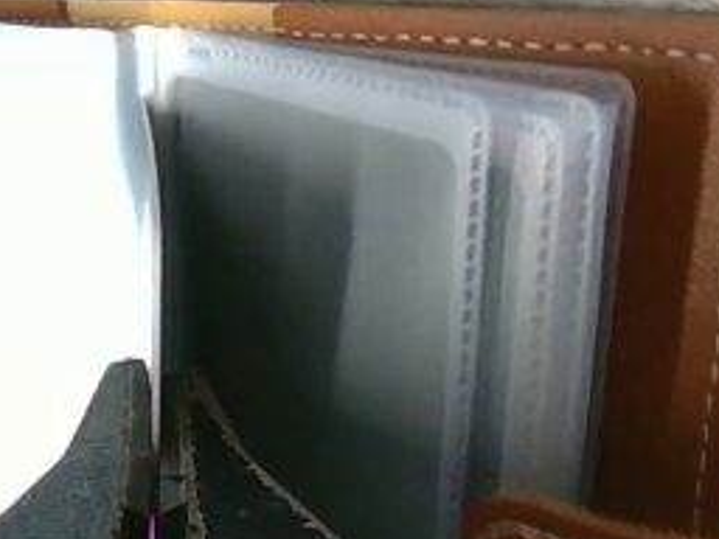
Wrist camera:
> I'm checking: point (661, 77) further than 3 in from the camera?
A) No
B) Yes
B
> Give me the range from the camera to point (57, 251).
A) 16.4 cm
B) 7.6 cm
A
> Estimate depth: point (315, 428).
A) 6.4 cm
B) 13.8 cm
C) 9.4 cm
B
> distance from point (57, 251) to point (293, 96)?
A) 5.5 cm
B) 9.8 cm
A
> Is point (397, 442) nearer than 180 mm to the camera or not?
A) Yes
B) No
A
